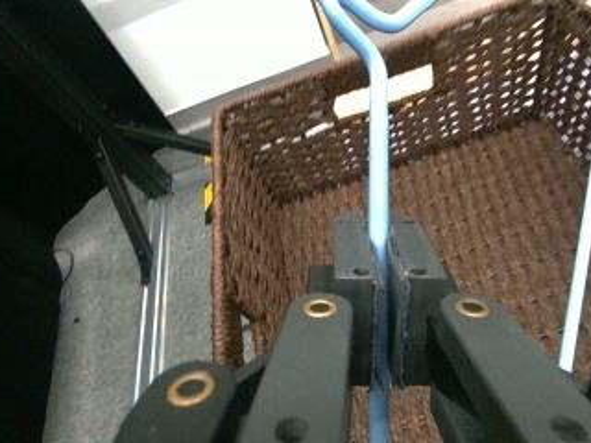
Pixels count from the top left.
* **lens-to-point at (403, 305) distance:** 77 mm
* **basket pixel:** (301, 155)
